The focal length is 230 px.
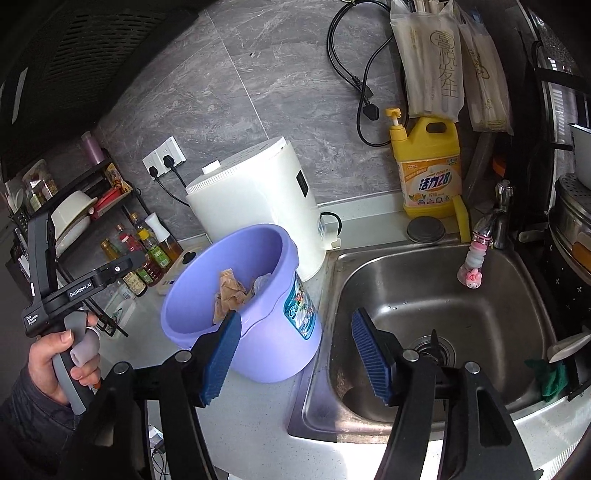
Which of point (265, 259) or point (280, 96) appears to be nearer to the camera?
point (265, 259)

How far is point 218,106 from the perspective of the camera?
1.466 ft

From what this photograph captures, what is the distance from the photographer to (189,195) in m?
0.353

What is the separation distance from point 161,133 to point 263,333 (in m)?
0.636

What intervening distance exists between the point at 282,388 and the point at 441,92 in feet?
1.789

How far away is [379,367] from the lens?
74mm

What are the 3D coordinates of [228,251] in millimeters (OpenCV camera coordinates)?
(-105, -2, 346)

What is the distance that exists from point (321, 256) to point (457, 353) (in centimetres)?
35.4

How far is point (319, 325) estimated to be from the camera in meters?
0.310

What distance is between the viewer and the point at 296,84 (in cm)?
38.6

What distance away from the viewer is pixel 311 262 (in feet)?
1.409

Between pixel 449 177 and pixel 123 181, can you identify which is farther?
pixel 123 181

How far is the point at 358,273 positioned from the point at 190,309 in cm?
30.3

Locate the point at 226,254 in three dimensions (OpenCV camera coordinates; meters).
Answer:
(-0.109, 0.003, 0.347)

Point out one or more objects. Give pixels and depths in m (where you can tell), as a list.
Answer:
- steel sink (443, 295): 0.428 m
- tap (495, 221)

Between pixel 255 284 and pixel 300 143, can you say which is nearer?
pixel 255 284

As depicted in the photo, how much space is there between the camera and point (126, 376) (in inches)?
2.23

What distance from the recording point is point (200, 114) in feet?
1.531
